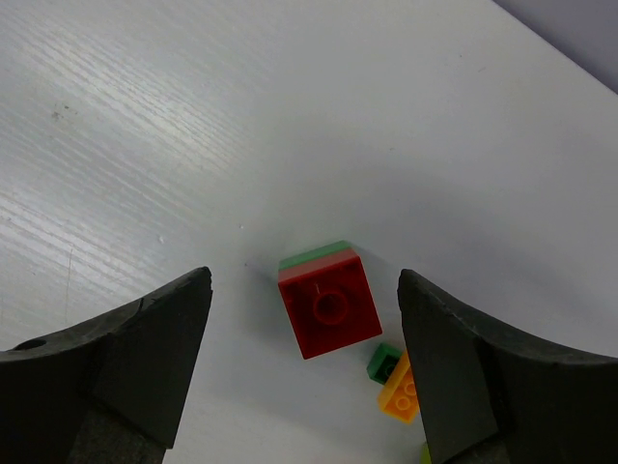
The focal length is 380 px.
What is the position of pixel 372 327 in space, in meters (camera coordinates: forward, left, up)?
(0.152, -0.022, -0.039)

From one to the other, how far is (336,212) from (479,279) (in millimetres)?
78

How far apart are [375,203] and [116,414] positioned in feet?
0.424

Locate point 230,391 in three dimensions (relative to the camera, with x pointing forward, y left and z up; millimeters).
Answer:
(183, 42, -78)

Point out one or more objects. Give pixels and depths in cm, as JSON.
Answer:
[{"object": "small dark green brick", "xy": [385, 363], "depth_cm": 18.1}]

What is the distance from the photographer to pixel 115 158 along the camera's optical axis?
0.165 metres

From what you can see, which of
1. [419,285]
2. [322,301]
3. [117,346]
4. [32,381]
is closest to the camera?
[32,381]

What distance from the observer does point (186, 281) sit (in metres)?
0.126

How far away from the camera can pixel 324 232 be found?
0.176 metres

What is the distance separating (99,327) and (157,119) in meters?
0.105

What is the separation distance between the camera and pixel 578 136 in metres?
0.179

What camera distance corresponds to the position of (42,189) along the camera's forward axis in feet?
0.539

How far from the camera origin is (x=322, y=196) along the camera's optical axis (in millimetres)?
174

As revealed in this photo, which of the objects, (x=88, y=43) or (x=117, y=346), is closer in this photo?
(x=117, y=346)

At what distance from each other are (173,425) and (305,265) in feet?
0.239

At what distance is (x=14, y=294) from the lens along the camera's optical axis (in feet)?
0.556

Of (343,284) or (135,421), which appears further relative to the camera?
(343,284)

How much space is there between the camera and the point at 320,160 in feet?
0.562
